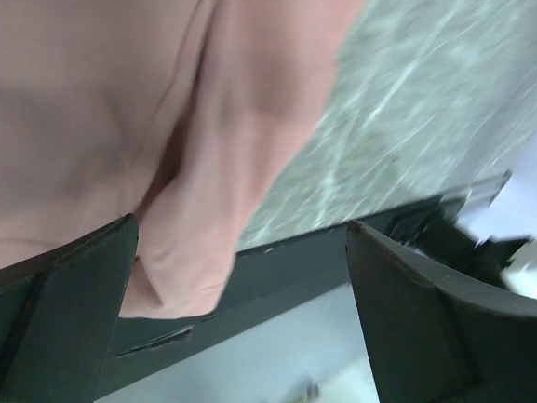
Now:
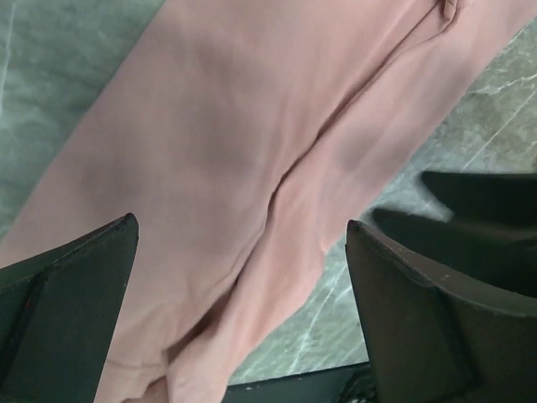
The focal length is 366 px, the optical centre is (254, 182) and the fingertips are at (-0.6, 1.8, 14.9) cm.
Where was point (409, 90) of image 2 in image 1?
out of view
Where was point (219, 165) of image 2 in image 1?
out of view
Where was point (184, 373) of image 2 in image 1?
[158, 241]
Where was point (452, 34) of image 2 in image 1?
out of view
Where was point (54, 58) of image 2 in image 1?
out of view
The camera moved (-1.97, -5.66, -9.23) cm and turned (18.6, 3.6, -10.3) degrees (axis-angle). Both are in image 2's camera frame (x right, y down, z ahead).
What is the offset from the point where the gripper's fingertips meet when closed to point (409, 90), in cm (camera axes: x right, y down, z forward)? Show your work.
Same point in image 1: out of view, so can't triangulate
Estimated depth ≈ 27.1 cm
Right of the camera = (x - centre x) × depth / focal length = (409 - 254) × 27.1 / 366 = 11.5 cm
Down from the camera = (y - centre y) × depth / focal length = (90 - 182) × 27.1 / 366 = -6.8 cm
Offset = (right, down, depth) - fingertips = (11.5, -6.8, 27.1) - (-0.6, 1.8, 14.9) = (12.1, -8.6, 12.2) cm
Between the fingers? no
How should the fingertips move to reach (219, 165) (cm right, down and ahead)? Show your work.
Same point in image 1: out of view, so can't triangulate
Estimated depth ≈ 21.4 cm
Right of the camera = (x - centre x) × depth / focal length = (219 - 254) × 21.4 / 366 = -2.0 cm
Down from the camera = (y - centre y) × depth / focal length = (165 - 182) × 21.4 / 366 = -1.0 cm
Offset = (right, down, depth) - fingertips = (-2.0, -1.0, 21.4) - (-0.6, 1.8, 14.9) = (-1.4, -2.8, 6.5) cm
Between the fingers? no
